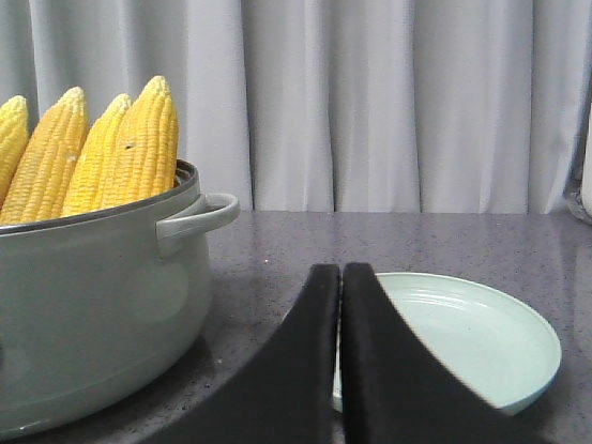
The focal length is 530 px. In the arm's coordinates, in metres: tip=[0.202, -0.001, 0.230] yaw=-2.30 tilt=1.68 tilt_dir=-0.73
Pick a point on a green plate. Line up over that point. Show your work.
Green plate: pixel (483, 337)
Spot straight below the gripper: below the picture
Gap right in the picture ≈ 0.107 m
Gap up in the picture ≈ 0.245 m
Picture right, in the arm's axes = (cos(yaw), sin(yaw)) = (cos(-2.30), sin(-2.30)) = (-0.666, -0.746)
Picture up, in the arm's axes = (-sin(yaw), cos(yaw)) = (0.746, -0.666)
Move = gap right · picture right + gap up · picture up = 0.107 · (-0.666, -0.746) + 0.245 · (0.746, -0.666) = (0.112, -0.243) m
Target = tip + move = (0.202, -0.001) + (0.112, -0.243) = (0.314, -0.244) m
Length of the move = √(0.112² + (-0.243)²) = 0.268 m
Lined up to begin with (within 0.02 m)? 0.268 ≥ 0.02, so no
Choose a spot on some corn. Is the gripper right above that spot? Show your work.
Corn: pixel (108, 150)
Spot straight below the gripper: below the picture
Gap right in the picture ≈ -0.182 m
Gap up in the picture ≈ 0.311 m
Picture right, in the arm's axes = (cos(yaw), sin(yaw)) = (cos(-2.30), sin(-2.30)) = (-0.666, -0.746)
Picture up, in the arm's axes = (-sin(yaw), cos(yaw)) = (0.746, -0.666)
Move = gap right · picture right + gap up · picture up = -0.182 · (-0.666, -0.746) + 0.311 · (0.746, -0.666) = (0.353, -0.071) m
Target = tip + move = (0.202, -0.001) + (0.353, -0.071) = (0.555, -0.072) m
Length of the move = √(0.353² + (-0.071)²) = 0.360 m
Lined up (within 0.02 m)? 0.360 ≥ 0.02, so no
